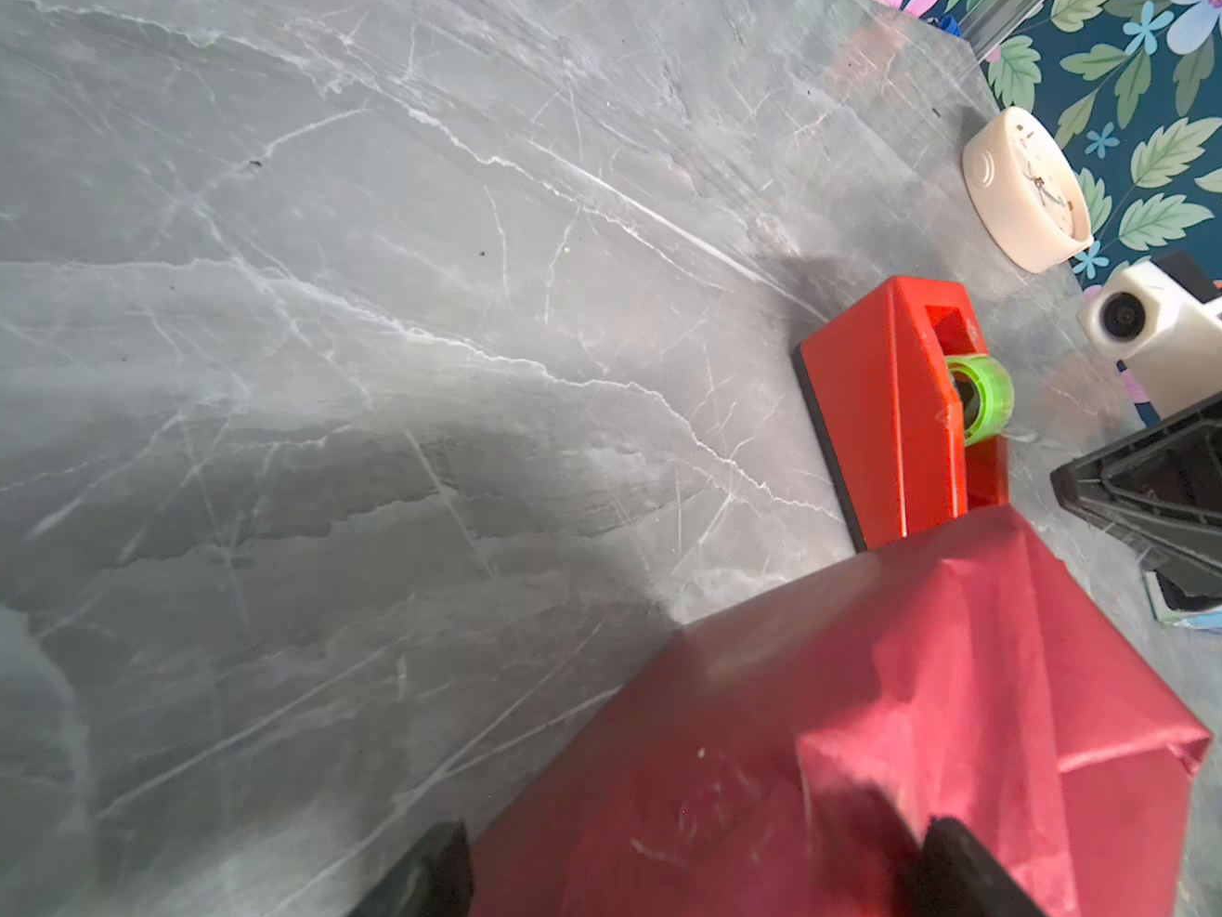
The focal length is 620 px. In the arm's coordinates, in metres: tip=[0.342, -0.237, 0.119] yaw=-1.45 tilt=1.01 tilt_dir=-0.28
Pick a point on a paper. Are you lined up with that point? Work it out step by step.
Paper: at (711, 807)
Where the gripper would land, going straight down: (692, 860)
Error right in the image ≈ 0.001 m
Error up in the image ≈ 0.007 m
Image right, in the arm's axes = (cos(yaw), sin(yaw)) = (cos(-1.45), sin(-1.45)) = (0.121, -0.993)
Image up, in the arm's axes = (-sin(yaw), cos(yaw)) = (0.993, 0.121)
Move = error right · image right + error up · image up = 0.001 · (0.121, -0.993) + 0.007 · (0.993, 0.121) = (0.007, 0.000) m
Target = tip + move = (0.342, -0.237) + (0.007, 0.000) = (0.349, -0.237) m
Length of the move = √(0.007² + 0.000²) = 0.007 m
Lined up (within 0.02 m)? 0.007 < 0.02, so yes
